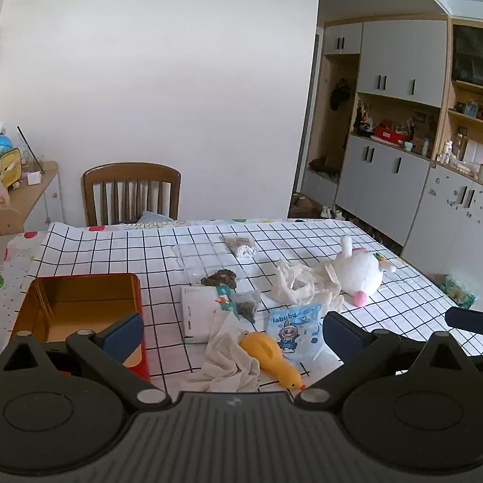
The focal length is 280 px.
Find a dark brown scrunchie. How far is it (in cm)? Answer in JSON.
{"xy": [218, 278], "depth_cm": 50.6}
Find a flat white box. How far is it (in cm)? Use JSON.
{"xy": [196, 312], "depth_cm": 40.7}
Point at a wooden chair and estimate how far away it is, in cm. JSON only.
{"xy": [131, 193], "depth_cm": 121.8}
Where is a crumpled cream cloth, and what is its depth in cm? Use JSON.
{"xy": [225, 364], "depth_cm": 33.8}
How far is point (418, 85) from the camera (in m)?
1.632
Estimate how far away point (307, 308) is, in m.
0.426
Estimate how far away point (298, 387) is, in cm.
31.5
